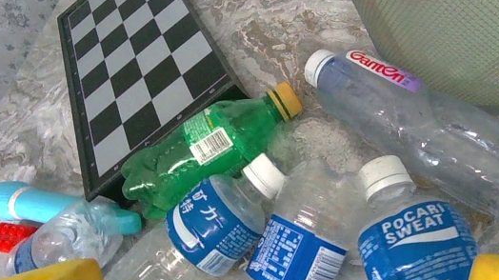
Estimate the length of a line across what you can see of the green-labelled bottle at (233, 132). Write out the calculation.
Physical size ≈ 16.2 cm
Endpoints: (131, 198), (294, 94)
Size in the image = √((294 − 131)² + (198 − 94)²) = 193 px
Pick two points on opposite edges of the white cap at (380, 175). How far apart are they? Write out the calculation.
Physical size ≈ 2.9 cm
Endpoints: (362, 182), (404, 166)
Size in the image = √((404 − 362)² + (182 − 166)²) = 45 px
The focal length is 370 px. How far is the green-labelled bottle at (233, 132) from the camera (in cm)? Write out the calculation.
Depth = focal length × physical size / size in the image = 370 × 16.2 / 193 = 31.1 cm
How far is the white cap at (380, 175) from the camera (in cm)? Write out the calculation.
Depth = focal length × physical size / size in the image = 370 × 2.9 / 45 = 23.8 cm
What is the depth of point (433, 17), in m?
0.188
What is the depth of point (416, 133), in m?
0.232
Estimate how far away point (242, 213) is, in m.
0.260
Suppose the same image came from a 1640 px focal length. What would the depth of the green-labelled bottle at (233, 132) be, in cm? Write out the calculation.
Depth = focal length × physical size / size in the image = 1640 × 16.2 / 193 = 137.7 cm
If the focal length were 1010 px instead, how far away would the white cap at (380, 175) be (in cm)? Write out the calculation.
Depth = focal length × physical size / size in the image = 1010 × 2.9 / 45 = 65.1 cm
